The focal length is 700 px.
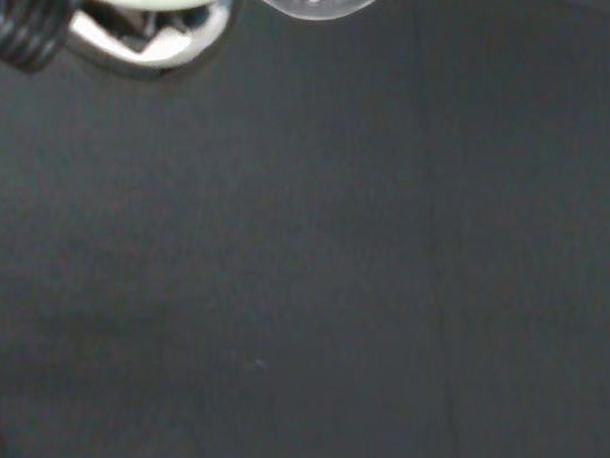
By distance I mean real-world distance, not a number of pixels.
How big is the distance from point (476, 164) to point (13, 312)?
0.920 ft

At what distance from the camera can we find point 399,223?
1.321ft

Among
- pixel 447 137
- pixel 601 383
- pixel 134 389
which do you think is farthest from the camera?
pixel 447 137

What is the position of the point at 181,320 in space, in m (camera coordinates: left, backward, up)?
(0.059, -0.336, -0.043)

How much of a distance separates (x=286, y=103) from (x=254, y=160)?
2.05 inches

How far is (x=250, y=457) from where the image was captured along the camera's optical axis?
1.011 feet

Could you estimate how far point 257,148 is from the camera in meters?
0.407

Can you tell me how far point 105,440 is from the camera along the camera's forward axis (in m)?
0.298

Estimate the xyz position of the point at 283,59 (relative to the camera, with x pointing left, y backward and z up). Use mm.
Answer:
(14, -452, 108)

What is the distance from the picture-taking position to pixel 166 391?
0.315 metres

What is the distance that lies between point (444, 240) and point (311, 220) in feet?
0.260

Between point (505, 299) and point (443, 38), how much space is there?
21.0 cm

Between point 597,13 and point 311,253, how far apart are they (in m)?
0.362

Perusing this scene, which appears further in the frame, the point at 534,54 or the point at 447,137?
the point at 534,54

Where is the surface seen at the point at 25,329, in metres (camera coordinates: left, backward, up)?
(0.123, -0.316, -0.044)

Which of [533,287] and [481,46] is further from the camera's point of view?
[481,46]

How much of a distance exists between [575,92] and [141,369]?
0.369 metres

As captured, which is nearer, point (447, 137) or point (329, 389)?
point (329, 389)

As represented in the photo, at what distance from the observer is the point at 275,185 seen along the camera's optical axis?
39.5 centimetres

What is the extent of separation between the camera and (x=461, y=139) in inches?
17.88

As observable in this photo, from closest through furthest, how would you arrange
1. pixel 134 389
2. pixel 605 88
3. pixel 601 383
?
pixel 134 389, pixel 601 383, pixel 605 88

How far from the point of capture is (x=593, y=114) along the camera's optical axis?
0.502 m

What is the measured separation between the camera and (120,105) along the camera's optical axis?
398 millimetres
